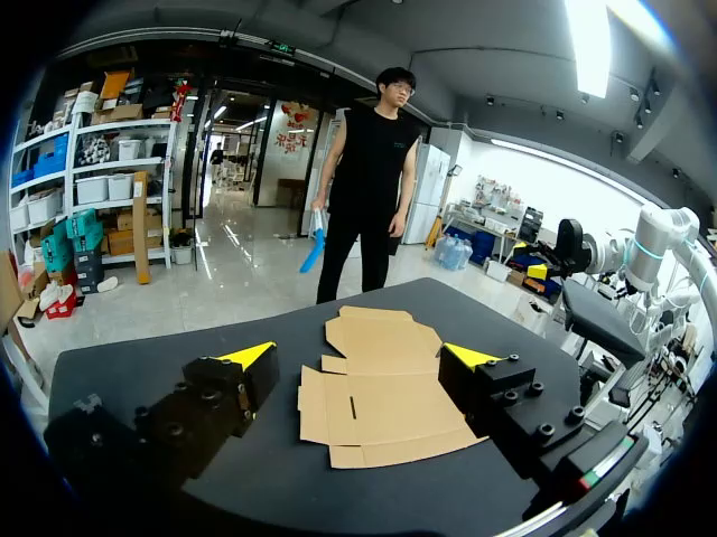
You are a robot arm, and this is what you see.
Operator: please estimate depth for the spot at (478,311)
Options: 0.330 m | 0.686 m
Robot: 0.686 m
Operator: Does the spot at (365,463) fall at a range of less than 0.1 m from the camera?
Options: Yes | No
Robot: No
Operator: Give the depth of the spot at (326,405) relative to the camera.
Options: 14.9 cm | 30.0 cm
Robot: 30.0 cm
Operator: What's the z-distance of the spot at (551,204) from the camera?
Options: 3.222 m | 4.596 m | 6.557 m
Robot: 3.222 m
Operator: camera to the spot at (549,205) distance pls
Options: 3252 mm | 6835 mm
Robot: 3252 mm
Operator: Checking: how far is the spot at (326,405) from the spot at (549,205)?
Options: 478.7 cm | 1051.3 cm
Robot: 478.7 cm
